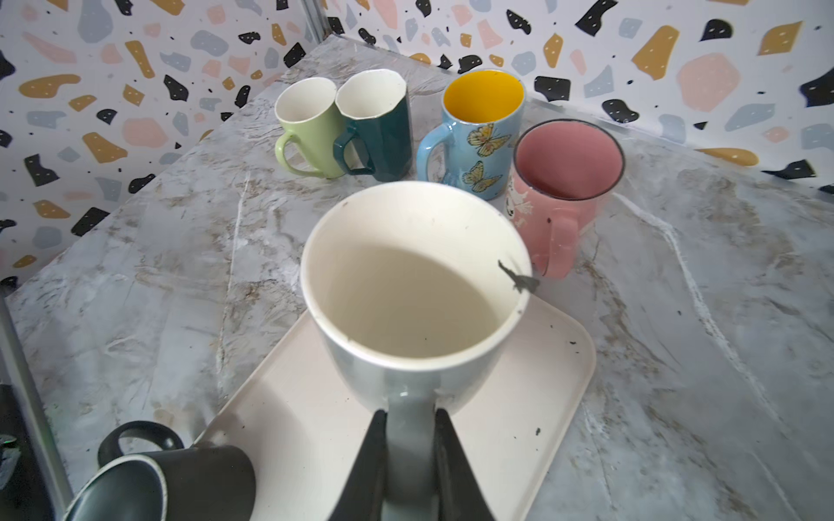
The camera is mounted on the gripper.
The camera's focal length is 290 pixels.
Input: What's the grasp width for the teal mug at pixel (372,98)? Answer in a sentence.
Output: For the teal mug at pixel (372,98), the width is 7.4cm.
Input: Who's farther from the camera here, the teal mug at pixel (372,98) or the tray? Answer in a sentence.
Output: From the camera's viewpoint, the farther of the teal mug at pixel (372,98) and the tray is the teal mug.
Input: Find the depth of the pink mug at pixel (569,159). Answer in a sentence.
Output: Relative to the camera, the pink mug at pixel (569,159) sits at a depth of 27.6cm.
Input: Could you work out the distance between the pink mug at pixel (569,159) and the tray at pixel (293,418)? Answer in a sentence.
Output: As the crow flies, the pink mug at pixel (569,159) to the tray at pixel (293,418) is 35.8cm.
